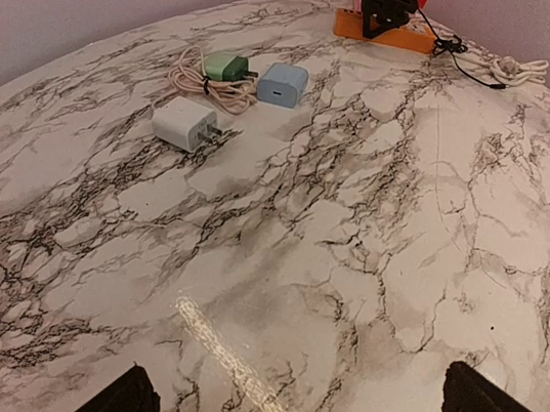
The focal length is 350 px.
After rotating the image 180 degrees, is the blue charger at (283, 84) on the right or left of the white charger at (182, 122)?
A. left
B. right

A

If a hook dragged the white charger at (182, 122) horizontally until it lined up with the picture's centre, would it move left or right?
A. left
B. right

B

